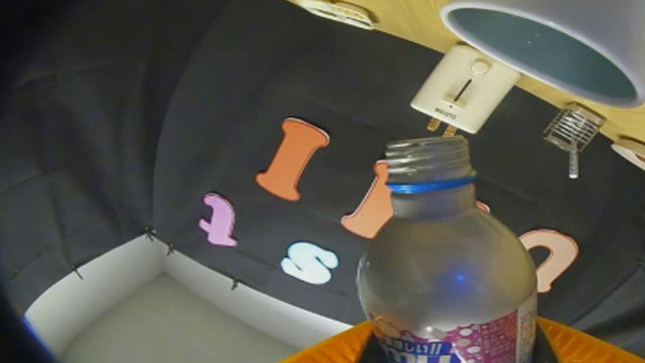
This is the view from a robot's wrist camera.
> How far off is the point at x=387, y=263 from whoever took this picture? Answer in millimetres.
Close to 101 millimetres.
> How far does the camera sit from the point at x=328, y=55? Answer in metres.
Its depth is about 0.802 metres.
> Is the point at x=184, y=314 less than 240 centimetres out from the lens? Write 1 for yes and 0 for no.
1
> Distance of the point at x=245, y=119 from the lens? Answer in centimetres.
Its depth is about 93.6 centimetres.
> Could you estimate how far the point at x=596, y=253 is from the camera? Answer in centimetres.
It's roughly 87.0 centimetres from the lens.
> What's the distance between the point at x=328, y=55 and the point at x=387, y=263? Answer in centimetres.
~80.6 centimetres
